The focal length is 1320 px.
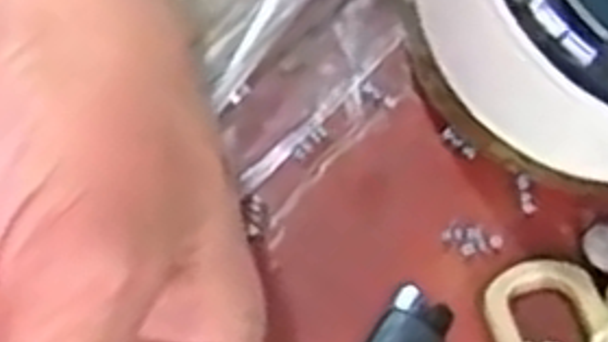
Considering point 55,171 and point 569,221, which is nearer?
point 55,171

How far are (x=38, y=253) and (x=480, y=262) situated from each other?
11.0 cm

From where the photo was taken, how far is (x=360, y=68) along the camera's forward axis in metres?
0.267

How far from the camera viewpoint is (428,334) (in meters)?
0.257

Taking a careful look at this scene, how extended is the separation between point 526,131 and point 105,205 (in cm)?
8.3

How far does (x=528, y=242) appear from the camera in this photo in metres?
0.266

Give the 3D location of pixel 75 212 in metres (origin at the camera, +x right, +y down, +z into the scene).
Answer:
(-0.031, 0.006, 0.177)

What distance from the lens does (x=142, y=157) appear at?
185mm

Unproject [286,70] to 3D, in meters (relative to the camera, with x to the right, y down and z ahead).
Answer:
(-0.004, -0.020, 0.267)

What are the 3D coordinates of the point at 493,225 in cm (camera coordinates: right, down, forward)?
(3.7, 1.1, 26.5)

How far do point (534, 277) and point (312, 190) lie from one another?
0.046 m

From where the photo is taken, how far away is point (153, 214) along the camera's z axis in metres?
0.183

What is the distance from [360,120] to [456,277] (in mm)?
36

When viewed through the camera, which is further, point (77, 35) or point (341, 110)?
point (341, 110)

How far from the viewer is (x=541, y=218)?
268 mm

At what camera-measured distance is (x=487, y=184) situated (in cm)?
26.7

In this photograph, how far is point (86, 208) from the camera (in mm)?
177

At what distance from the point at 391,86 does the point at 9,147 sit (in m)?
0.106

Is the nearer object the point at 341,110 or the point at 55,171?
the point at 55,171

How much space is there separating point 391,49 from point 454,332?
0.058 meters

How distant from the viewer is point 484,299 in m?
0.259
